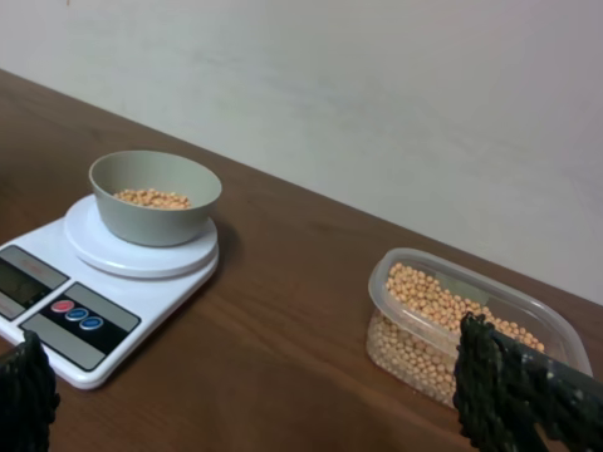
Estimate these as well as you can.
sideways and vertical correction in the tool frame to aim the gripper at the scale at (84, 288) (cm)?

You'd move 12.8 cm left and 11.0 cm down.

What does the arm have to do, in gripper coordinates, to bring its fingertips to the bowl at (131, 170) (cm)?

Move the gripper 11.7 cm left, 5.2 cm down and 33.0 cm forward.

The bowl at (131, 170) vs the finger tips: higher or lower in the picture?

In the picture, the bowl at (131, 170) appears higher than the finger tips.

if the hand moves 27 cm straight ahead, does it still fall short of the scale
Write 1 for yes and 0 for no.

0

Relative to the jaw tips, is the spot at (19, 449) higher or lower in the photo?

In the photo, the spot at (19, 449) appears lower than the jaw tips.

